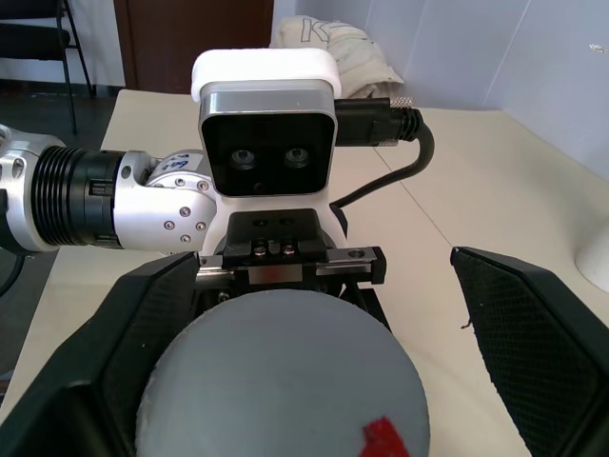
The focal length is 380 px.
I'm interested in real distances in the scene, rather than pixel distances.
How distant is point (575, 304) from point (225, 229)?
0.118 m

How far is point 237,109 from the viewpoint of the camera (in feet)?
0.352

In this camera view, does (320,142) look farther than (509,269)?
Yes

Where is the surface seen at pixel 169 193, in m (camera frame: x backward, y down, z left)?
(-0.194, -0.017, 0.068)

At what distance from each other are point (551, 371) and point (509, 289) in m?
0.017

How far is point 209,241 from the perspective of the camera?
0.528ft

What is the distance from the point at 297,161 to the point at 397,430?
0.088 meters

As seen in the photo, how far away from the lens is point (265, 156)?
124 millimetres

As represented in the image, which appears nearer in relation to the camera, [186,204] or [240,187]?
[240,187]

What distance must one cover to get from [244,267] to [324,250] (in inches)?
1.10

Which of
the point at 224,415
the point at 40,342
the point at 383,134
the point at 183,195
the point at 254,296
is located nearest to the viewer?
the point at 224,415

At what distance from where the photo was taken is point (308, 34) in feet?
3.937

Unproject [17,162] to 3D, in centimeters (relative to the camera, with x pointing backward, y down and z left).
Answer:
(-18.3, -3.1, 14.0)

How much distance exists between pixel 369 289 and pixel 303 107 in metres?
0.074

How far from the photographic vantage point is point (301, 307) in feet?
0.258

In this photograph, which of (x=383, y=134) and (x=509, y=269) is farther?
(x=383, y=134)

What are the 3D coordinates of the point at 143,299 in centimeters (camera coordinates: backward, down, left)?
(-6.9, 1.4, 2.9)

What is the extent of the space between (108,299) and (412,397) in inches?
2.34

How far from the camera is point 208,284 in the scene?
0.130 m

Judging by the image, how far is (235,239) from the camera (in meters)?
0.135

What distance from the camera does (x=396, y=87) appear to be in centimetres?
114.6

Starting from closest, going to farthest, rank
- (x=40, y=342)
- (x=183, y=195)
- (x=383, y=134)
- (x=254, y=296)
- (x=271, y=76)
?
(x=254, y=296), (x=271, y=76), (x=383, y=134), (x=183, y=195), (x=40, y=342)

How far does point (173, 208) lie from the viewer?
0.638 feet
